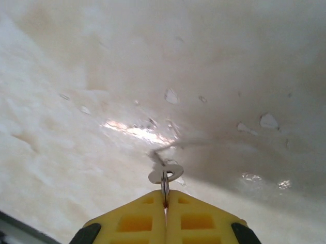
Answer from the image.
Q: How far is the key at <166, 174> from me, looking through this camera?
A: I'd estimate 104 mm.
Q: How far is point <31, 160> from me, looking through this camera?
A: I'd estimate 150 mm.
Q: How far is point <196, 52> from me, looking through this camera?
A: I'd estimate 95 mm.
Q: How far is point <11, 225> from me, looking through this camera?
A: I'd estimate 183 mm.
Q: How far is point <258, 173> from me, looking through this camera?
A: I'd estimate 100 mm.
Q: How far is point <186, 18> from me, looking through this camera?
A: I'd estimate 93 mm.
